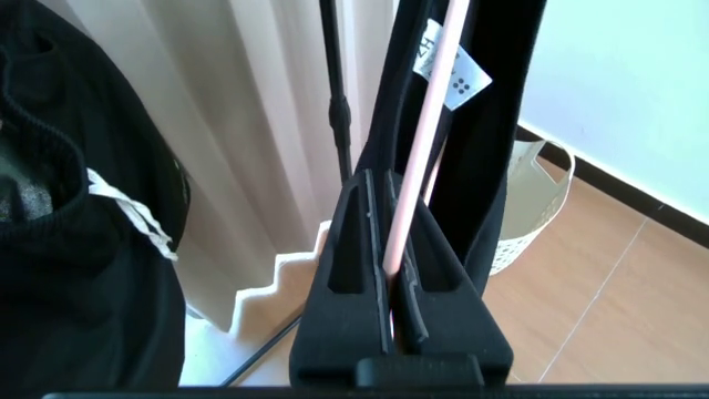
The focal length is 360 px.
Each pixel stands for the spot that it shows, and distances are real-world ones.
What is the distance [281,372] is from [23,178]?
3.041ft

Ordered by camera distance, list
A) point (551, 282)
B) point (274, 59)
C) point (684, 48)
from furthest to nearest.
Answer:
point (551, 282) > point (684, 48) > point (274, 59)

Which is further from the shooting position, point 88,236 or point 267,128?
point 267,128

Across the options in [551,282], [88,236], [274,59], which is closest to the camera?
[88,236]

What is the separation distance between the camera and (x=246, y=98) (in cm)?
71.8

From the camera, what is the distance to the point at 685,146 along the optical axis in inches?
43.27

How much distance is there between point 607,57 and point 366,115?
2.556ft

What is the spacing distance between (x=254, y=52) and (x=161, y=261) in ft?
1.305

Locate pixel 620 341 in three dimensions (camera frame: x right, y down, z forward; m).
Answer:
(0.816, 0.432, 1.080)

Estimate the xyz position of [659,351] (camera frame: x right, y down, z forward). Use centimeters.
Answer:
(90.9, 45.0, 105.5)

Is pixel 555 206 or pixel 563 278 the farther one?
pixel 563 278

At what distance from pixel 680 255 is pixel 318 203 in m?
1.255

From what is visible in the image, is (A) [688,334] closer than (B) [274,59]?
No

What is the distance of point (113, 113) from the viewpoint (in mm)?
468

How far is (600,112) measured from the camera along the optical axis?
122.2 centimetres

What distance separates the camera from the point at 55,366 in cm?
30.6

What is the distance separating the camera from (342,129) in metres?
0.563

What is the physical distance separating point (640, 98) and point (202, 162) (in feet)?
4.197

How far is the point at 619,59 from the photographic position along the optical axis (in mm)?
1092

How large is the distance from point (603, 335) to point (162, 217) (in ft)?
4.112

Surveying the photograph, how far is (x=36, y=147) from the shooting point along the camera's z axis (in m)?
0.305

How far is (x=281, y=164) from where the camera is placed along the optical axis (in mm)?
894

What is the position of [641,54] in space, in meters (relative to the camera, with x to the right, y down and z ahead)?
(0.848, -0.418, 1.044)
